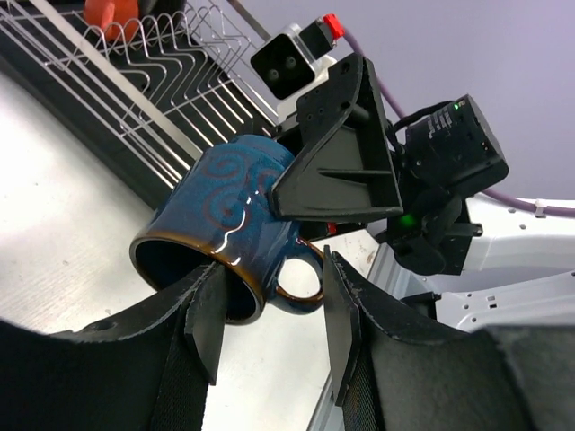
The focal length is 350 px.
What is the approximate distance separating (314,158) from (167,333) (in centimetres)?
11.4

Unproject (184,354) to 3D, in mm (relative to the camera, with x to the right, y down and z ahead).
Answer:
(-29, 37, 94)

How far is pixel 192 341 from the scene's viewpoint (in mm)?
93

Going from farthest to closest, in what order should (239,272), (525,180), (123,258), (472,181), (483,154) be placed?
(525,180) → (123,258) → (472,181) → (483,154) → (239,272)

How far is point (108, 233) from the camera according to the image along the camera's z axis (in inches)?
15.28

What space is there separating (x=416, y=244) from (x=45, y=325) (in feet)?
1.108

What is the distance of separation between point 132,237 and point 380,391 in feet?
1.283

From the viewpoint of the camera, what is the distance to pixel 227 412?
378 mm

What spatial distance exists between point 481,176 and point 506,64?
15.23 inches

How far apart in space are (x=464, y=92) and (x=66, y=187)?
594mm

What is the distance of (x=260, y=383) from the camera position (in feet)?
1.371

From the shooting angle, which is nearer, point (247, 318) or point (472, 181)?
point (247, 318)

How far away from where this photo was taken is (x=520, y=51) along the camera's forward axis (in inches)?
20.34

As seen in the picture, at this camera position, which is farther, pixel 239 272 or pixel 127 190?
pixel 127 190

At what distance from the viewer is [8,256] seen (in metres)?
0.320

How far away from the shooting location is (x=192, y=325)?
93 mm

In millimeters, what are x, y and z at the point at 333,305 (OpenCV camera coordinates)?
(13, 28, 114)

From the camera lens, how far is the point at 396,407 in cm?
6.2

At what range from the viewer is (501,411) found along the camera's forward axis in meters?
0.035

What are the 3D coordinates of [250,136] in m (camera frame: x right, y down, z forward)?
(-0.021, -0.041, 0.175)

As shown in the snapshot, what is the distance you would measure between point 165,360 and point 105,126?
0.386 metres

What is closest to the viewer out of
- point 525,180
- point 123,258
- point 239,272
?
point 239,272
